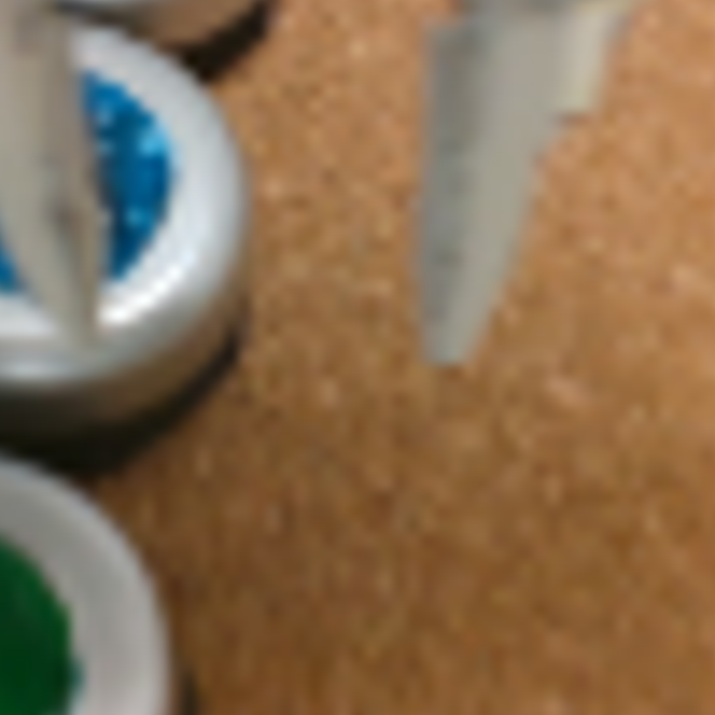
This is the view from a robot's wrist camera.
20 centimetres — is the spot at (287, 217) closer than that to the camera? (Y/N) N.
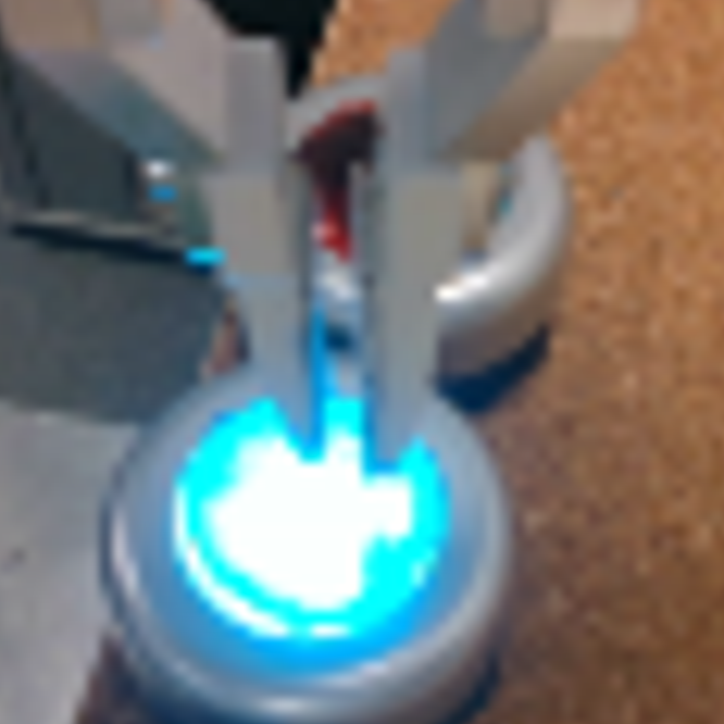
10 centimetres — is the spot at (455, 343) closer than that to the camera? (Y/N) N.
